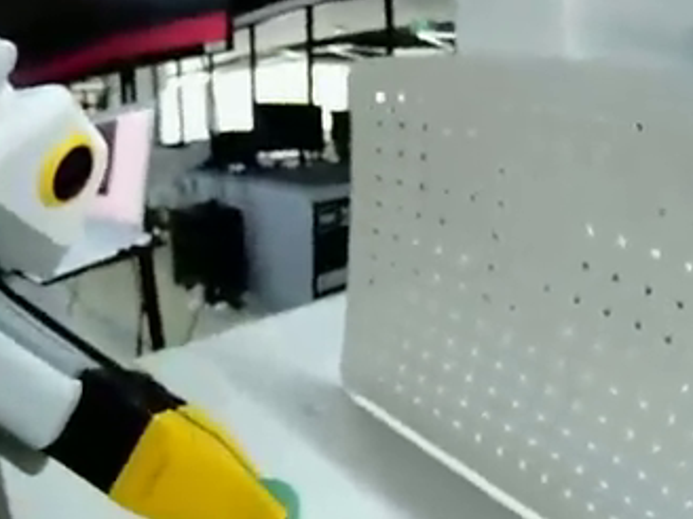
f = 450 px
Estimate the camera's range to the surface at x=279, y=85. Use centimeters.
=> 482.5 cm
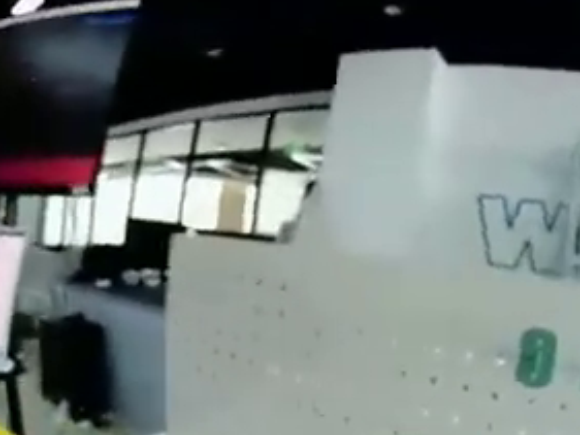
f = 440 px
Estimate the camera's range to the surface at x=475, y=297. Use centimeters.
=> 29.2 cm
